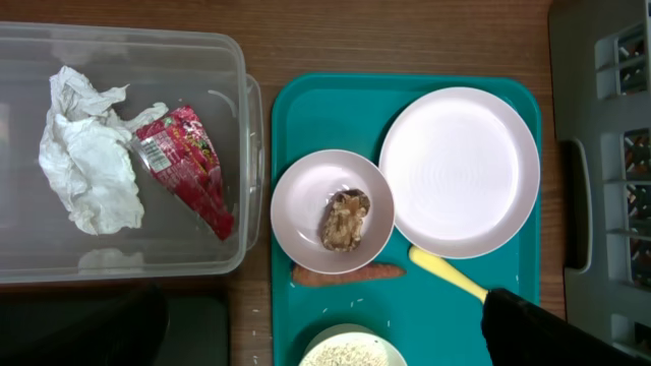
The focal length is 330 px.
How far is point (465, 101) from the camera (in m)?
0.37
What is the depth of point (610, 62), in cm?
33.1
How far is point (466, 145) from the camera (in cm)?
37.7
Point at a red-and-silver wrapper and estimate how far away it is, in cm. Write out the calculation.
Pixel: (183, 167)
Opposite edges: (160, 118), (221, 239)
Size in pixels = √((221 − 160)² + (239 − 118)²) = 136 px
Actual size ≈ 13.1 cm
Distance = focal length × actual size ÷ size in pixels = 330 × 13.1 ÷ 136 = 31.8 cm
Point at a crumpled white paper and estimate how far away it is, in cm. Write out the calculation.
Pixel: (87, 162)
Opposite edges: (79, 228), (109, 90)
Size in pixels = √((109 − 79)² + (228 − 90)²) = 141 px
Actual size ≈ 13.4 cm
Distance = focal length × actual size ÷ size in pixels = 330 × 13.4 ÷ 141 = 31.4 cm
